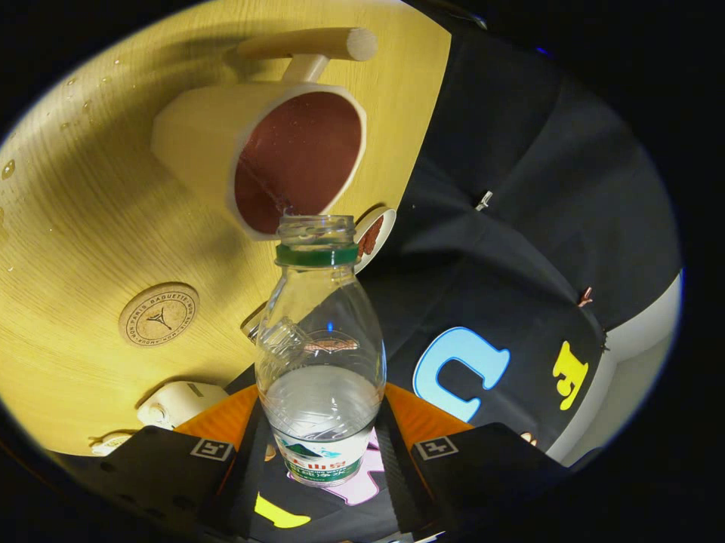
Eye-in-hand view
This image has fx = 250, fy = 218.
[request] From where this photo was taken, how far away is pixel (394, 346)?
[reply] The depth is 63.4 cm.
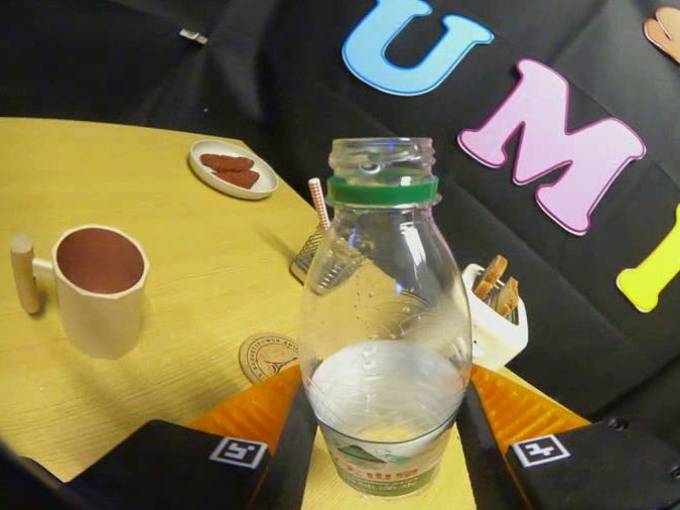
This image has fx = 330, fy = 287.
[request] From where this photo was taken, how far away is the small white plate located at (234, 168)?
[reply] The depth is 65.3 cm.
